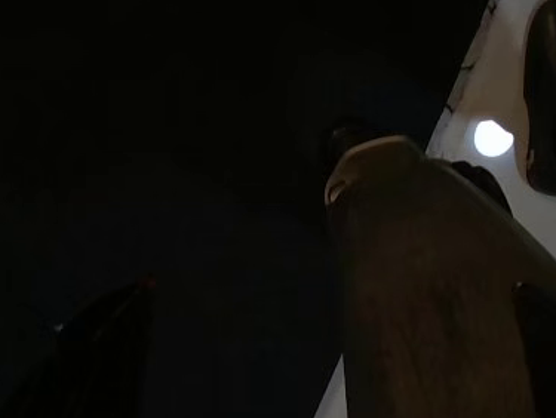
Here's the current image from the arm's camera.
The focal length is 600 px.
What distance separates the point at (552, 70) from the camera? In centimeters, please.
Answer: 54.3 centimeters
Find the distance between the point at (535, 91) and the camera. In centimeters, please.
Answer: 55.4 centimeters
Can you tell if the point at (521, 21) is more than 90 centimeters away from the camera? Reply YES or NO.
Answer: NO
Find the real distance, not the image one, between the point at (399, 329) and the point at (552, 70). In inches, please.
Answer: 19.4 inches
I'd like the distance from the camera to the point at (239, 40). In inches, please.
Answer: 21.0 inches
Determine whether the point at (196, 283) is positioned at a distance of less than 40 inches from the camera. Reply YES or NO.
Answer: YES
